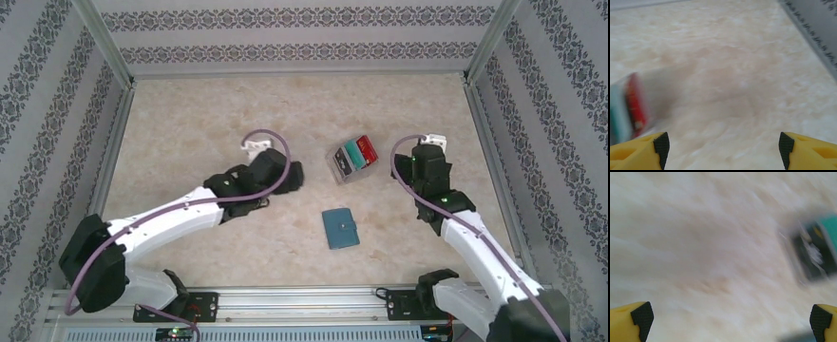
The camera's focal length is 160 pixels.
How far does the hand need to go straight ahead to be even with the dark card seen at [813, 257] (cm)? Number only.
17.3
Should the end effector go left or right so it's aligned with the dark card seen at [813, 257]?
right
